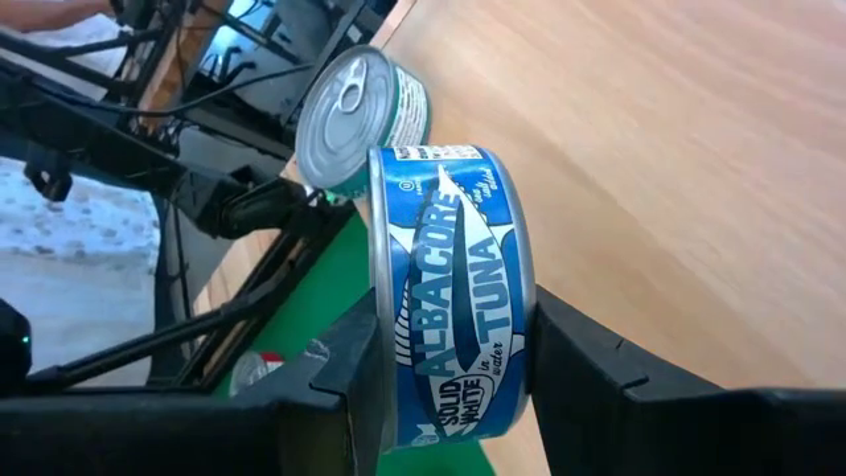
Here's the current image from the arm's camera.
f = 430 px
Operator: How far away does the lid at (345, 119) sit from the point where this was shot (cm)?
Robot: 24cm
Operator: Along its longest axis, how long is the blue-labelled tuna tin at (451, 255) (cm)?
Robot: 7cm
Operator: Measure the width of the blue-labelled tuna tin at (451, 255) from the image. [cm]
Robot: 3cm
